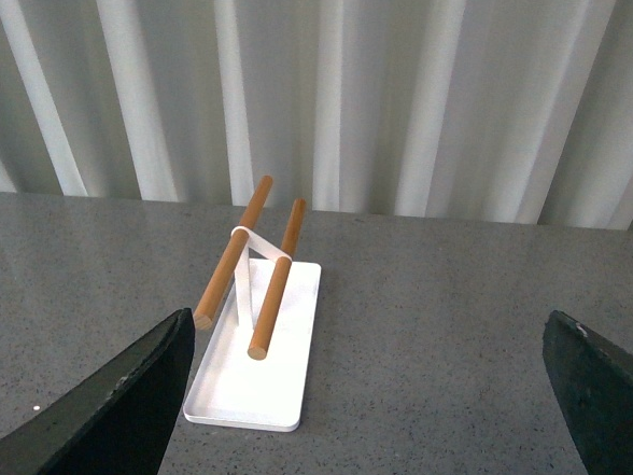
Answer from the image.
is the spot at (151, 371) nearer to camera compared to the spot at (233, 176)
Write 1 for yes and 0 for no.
1
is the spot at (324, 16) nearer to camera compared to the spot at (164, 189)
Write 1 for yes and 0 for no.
1
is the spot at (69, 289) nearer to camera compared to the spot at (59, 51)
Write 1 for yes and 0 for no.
1
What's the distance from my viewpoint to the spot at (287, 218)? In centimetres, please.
71.9 cm.
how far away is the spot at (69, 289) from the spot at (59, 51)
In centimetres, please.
They're about 35.0 cm apart.
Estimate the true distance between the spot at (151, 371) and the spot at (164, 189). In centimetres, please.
70.1 cm
